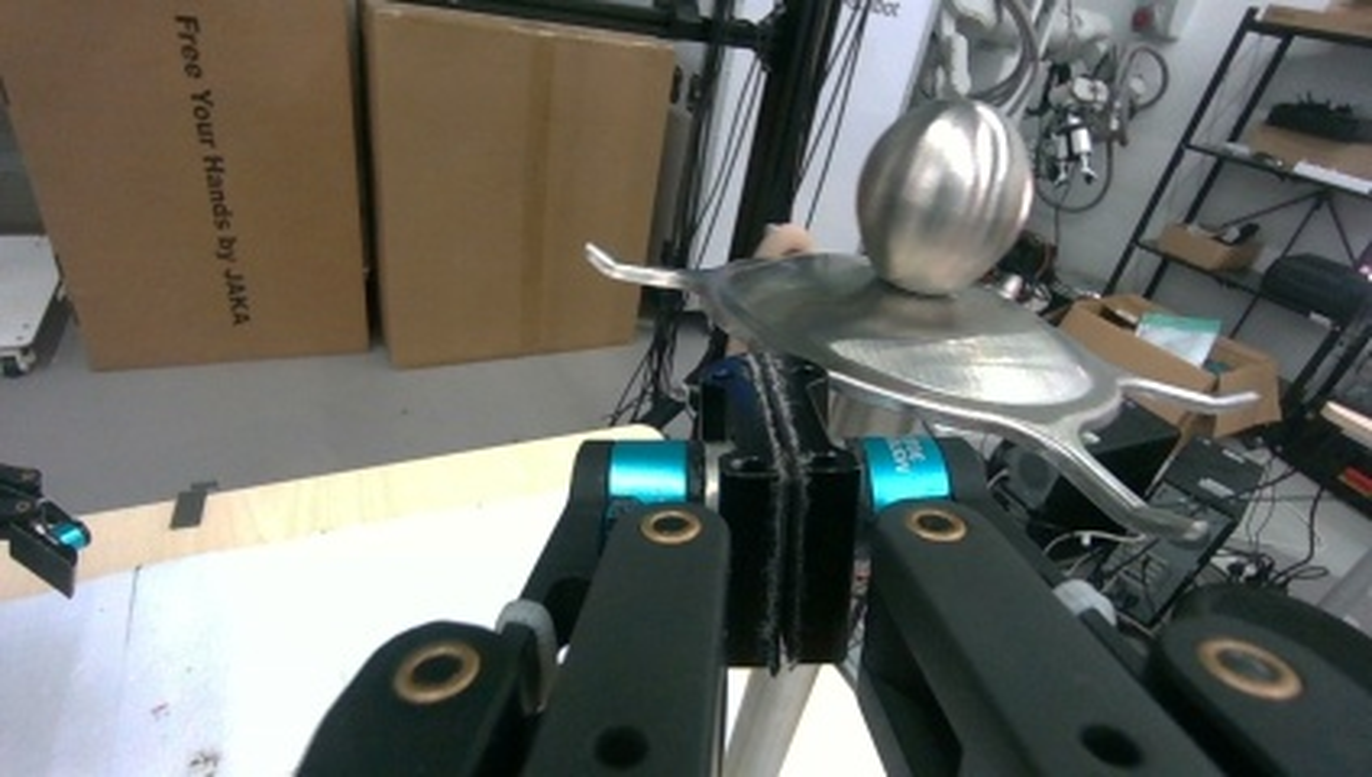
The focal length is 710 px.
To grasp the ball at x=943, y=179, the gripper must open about 3 cm.
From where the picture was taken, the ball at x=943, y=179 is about 13 cm away.
